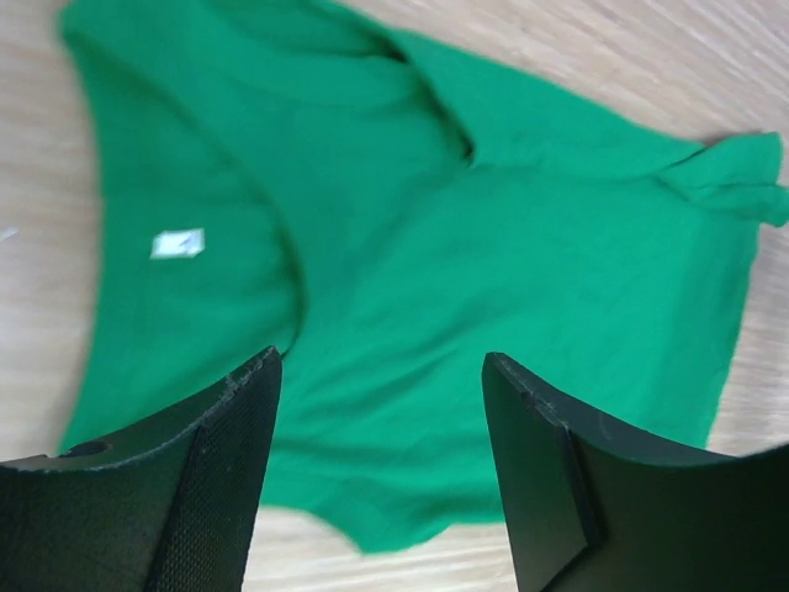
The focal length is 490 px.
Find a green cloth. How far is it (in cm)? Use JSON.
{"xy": [412, 209], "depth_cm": 26.6}
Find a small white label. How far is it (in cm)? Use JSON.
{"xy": [181, 243], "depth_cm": 21.9}
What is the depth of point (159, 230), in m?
0.214
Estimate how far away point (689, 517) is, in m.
0.053
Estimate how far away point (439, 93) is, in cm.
25.5
